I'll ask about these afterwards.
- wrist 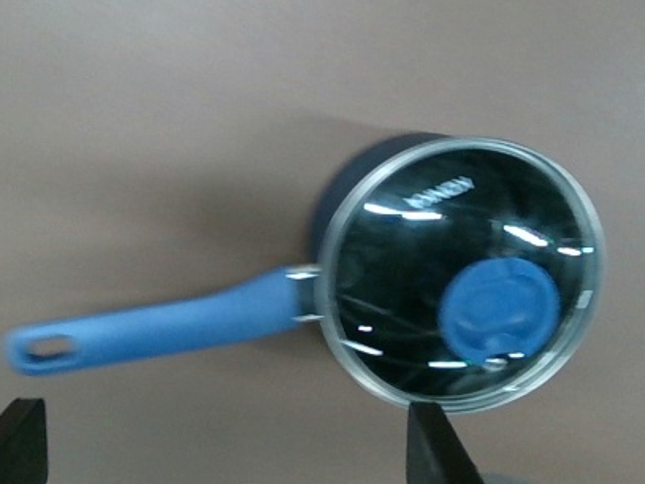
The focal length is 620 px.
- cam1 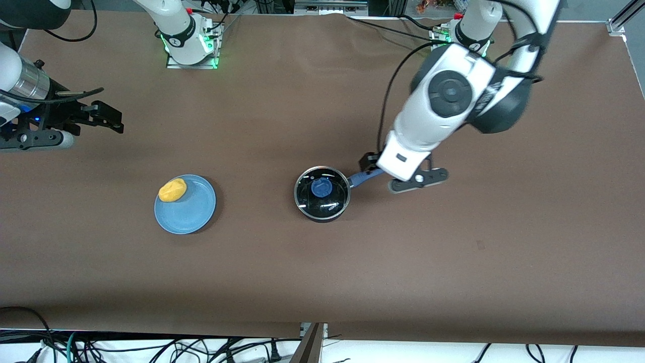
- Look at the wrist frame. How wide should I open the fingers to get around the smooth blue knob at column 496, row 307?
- Measured across, the smooth blue knob at column 496, row 307 comes to 6.8cm.
